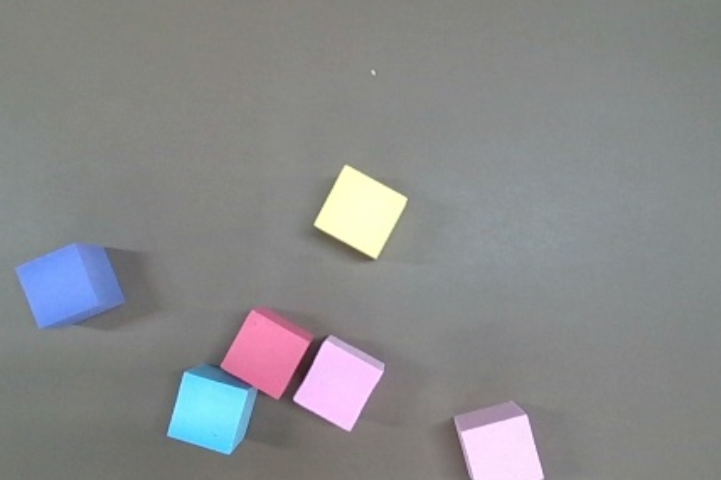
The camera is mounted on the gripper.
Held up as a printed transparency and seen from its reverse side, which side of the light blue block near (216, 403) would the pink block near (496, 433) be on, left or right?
left
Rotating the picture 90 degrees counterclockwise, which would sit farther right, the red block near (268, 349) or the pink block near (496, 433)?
the pink block
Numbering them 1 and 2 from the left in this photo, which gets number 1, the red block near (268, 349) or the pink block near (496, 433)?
the red block
